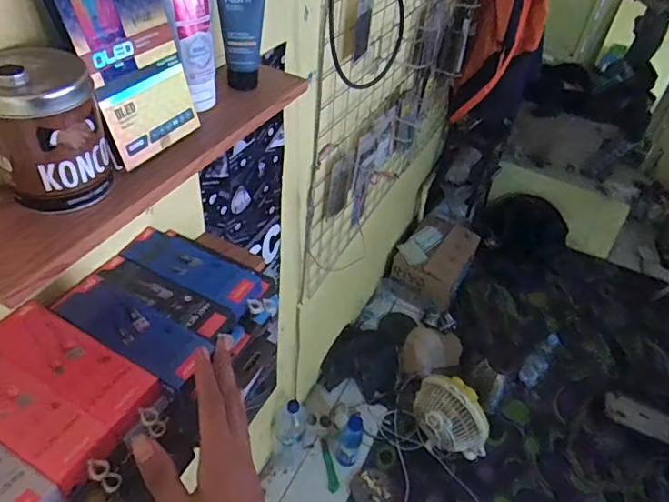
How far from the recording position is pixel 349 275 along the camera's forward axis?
6.847 feet

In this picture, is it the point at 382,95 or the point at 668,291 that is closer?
the point at 382,95

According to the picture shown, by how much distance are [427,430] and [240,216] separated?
105.9cm

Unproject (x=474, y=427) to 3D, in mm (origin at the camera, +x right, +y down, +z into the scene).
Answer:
(411, 518, 1503)

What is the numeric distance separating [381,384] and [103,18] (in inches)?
64.75

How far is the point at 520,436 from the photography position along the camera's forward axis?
67.72 inches

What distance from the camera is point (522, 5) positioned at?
156.3 centimetres

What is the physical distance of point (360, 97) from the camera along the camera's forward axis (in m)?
1.086

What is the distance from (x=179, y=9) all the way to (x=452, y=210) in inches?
84.39

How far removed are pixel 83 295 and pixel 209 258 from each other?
139 mm

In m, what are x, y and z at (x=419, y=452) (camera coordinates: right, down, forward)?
(0.270, 0.640, 1.632)

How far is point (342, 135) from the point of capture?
1.079 metres

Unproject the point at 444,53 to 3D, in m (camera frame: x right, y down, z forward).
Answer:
(0.340, -0.614, 1.595)

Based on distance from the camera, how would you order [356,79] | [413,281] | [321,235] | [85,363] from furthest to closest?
[413,281]
[321,235]
[356,79]
[85,363]

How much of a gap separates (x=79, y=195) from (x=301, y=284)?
0.827 m

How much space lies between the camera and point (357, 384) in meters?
1.829

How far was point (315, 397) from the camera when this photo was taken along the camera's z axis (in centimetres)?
176.4

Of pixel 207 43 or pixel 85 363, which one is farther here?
pixel 207 43

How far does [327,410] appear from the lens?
173.9 cm

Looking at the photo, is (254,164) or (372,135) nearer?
(254,164)

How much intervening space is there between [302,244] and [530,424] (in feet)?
3.872

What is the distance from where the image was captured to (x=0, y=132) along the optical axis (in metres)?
0.345

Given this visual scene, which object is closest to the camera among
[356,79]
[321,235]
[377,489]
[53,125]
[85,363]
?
[53,125]
